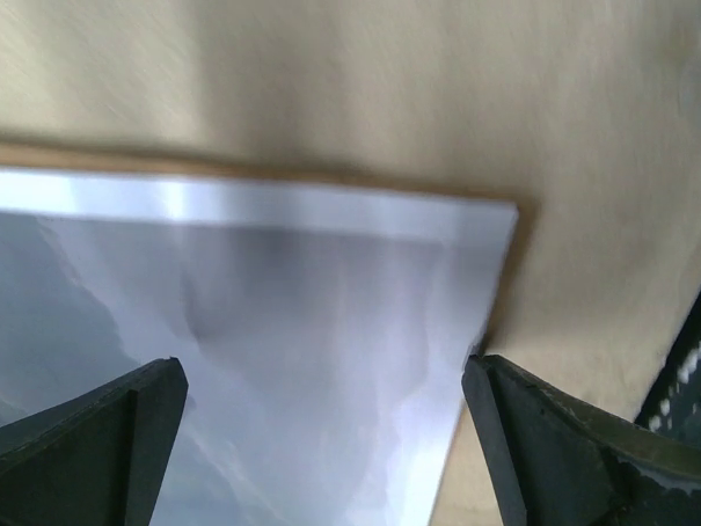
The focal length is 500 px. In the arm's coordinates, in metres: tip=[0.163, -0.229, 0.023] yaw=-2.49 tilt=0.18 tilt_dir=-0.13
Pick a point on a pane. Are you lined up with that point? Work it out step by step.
Pane: at (312, 289)
Spot straight below the gripper: (334, 340)
Offset right in the picture ≈ -0.006 m
Offset up in the picture ≈ 0.021 m
Picture right, in the arm's axes = (cos(yaw), sin(yaw)) = (cos(-2.49), sin(-2.49)) = (-0.795, -0.606)
Picture up, in the arm's axes = (-sin(yaw), cos(yaw)) = (0.606, -0.795)
Move = offset right · picture right + offset up · picture up = -0.006 · (-0.795, -0.606) + 0.021 · (0.606, -0.795) = (0.017, -0.013) m
New position = tip + move = (0.163, -0.229) + (0.017, -0.013) = (0.180, -0.242) m
Distance to move = √(0.017² + (-0.013)²) = 0.021 m
Lined up (within 0.02 m)? 0.021 ≥ 0.02, so no
